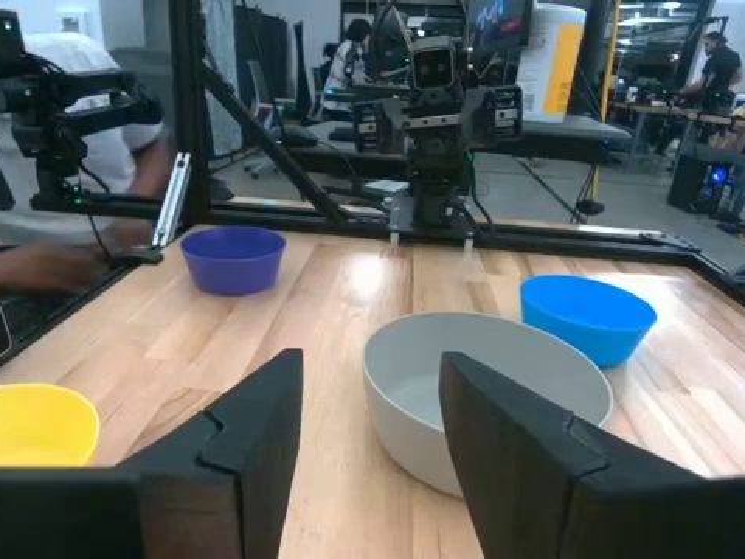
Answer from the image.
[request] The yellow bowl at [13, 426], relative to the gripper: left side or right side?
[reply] Left.
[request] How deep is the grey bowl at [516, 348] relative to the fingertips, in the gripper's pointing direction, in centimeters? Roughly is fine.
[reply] About 25 cm.
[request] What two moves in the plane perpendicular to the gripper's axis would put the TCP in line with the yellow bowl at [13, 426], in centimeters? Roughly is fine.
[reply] Left by 21 cm, then down by 13 cm.
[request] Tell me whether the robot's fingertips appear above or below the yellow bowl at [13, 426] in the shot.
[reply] Above.
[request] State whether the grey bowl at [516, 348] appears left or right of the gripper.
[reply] Right.
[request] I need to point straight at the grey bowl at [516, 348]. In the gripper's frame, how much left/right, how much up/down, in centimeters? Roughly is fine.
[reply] Right by 13 cm, then down by 13 cm.
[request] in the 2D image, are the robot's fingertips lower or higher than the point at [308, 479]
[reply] Higher.
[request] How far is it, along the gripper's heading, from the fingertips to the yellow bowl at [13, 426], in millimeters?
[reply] About 158 mm.
